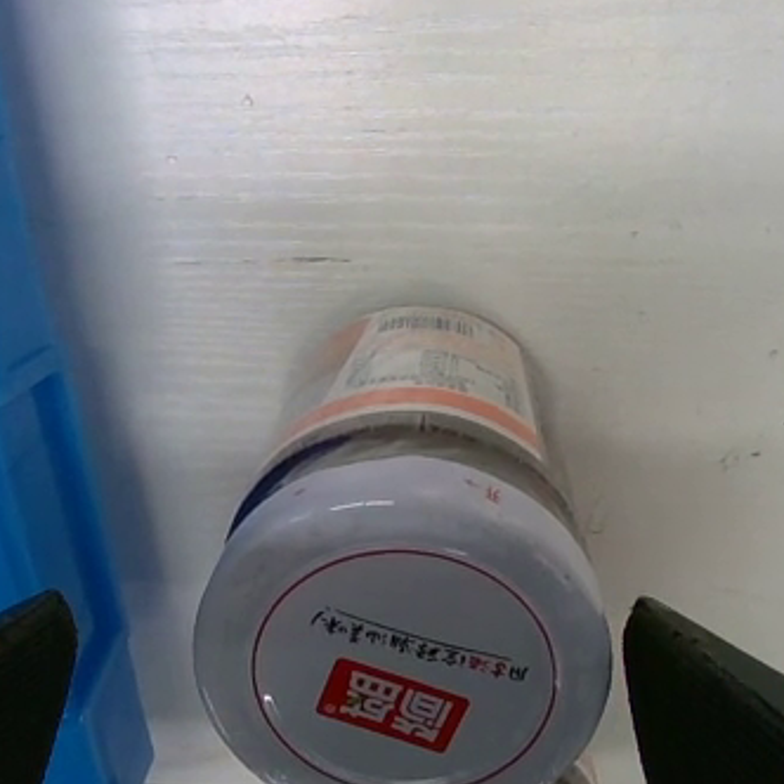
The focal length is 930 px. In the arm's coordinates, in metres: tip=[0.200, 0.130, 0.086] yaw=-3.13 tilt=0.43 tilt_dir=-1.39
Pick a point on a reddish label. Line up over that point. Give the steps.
Reddish label: at (371, 700)
Going straight down, the gripper lands at: (346, 617)
Offset right in the image ~ 0.006 m
Offset up in the image ~ -0.004 m
Image right, in the arm's axes = (cos(yaw), sin(yaw)) = (cos(-3.13), sin(-3.13)) = (-1.000, -0.012)
Image up, in the arm's axes = (-sin(yaw), cos(yaw)) = (0.012, -1.000)
Move = offset right * image right + offset up * image up = 0.006 * (-1.000, -0.012) + (-0.004) * (0.012, -1.000) = (-0.006, 0.004) m
Goal = tip + move = (0.200, 0.130) + (-0.006, 0.004) = (0.194, 0.134) m
Length of the move = sqrt((-0.006)**2 + 0.004**2) = 0.007 m
Lined up before moving (within 0.02 m)? 0.007 < 0.02, so yes
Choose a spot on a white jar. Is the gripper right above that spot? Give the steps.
White jar: at (402, 641)
Going straight down, the gripper lands at: (346, 617)
Offset right in the image ~ 0.010 m
Offset up in the image ~ 0.007 m, after correcting for the viewing angle (in raw pixels, the point is below the landing spot)
Image right, in the arm's axes = (cos(yaw), sin(yaw)) = (cos(-3.13), sin(-3.13)) = (-1.000, -0.012)
Image up, in the arm's axes = (-sin(yaw), cos(yaw)) = (0.012, -1.000)
Move = offset right * image right + offset up * image up = 0.010 * (-1.000, -0.012) + 0.007 * (0.012, -1.000) = (-0.010, -0.007) m
Goal = tip + move = (0.200, 0.130) + (-0.010, -0.007) = (0.190, 0.123) m
Length of the move = sqrt((-0.010)**2 + (-0.007)**2) = 0.012 m
Lined up (within 0.02 m)? 0.012 < 0.02, so yes
